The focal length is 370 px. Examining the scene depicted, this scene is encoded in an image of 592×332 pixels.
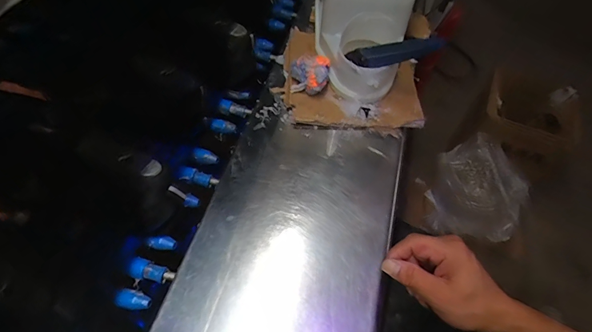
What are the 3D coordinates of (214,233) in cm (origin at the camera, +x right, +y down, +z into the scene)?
(-9.8, 8.0, 44.0)

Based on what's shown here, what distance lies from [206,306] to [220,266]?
0.044m

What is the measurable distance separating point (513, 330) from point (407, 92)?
363 millimetres

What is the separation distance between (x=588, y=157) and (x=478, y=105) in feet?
1.316

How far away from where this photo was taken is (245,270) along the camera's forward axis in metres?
0.419

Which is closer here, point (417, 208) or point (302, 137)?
point (302, 137)

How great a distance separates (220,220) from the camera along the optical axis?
17.72 inches

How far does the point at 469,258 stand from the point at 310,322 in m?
0.174

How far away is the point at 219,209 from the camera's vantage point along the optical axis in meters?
0.459

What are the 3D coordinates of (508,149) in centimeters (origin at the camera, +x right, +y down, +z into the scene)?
(66.2, -5.3, 114.6)

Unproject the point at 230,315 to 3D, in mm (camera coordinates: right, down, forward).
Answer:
(-70, 159, 391)

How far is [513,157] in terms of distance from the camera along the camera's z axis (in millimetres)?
1163

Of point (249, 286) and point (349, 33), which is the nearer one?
point (249, 286)

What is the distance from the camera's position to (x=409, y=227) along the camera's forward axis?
2.536 ft

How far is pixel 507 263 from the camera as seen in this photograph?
3.626ft

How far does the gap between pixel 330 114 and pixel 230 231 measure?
0.229 m

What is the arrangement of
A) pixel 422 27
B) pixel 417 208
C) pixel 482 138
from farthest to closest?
1. pixel 417 208
2. pixel 482 138
3. pixel 422 27

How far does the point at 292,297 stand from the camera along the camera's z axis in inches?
15.84

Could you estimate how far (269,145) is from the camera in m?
0.521

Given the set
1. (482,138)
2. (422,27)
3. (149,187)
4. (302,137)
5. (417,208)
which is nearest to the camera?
(149,187)

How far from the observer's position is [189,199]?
50.2 centimetres

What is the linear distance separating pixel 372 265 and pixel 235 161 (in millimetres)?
224

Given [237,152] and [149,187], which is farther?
[237,152]
